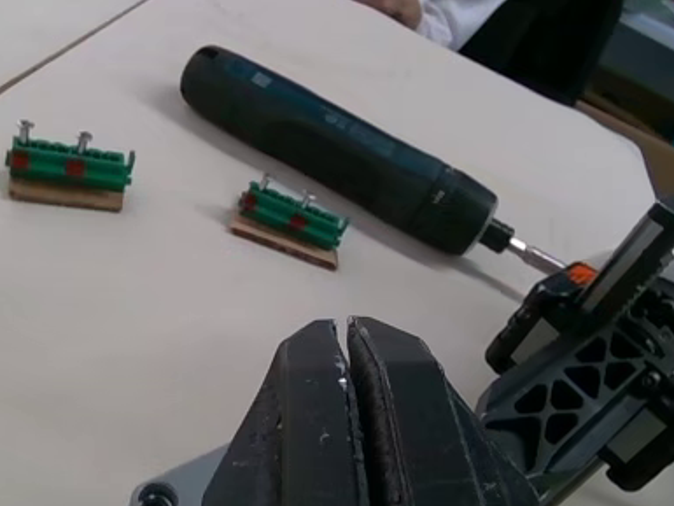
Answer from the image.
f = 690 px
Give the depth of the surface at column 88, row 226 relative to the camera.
About 257 mm.

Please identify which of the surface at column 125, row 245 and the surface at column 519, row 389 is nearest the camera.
The surface at column 519, row 389.

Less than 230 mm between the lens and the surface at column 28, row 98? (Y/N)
N.

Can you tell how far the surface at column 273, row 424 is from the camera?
About 73 mm.

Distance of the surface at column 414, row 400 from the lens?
About 73 mm.

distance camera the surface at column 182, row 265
About 265 mm.

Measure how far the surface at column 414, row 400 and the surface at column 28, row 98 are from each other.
About 283 mm.

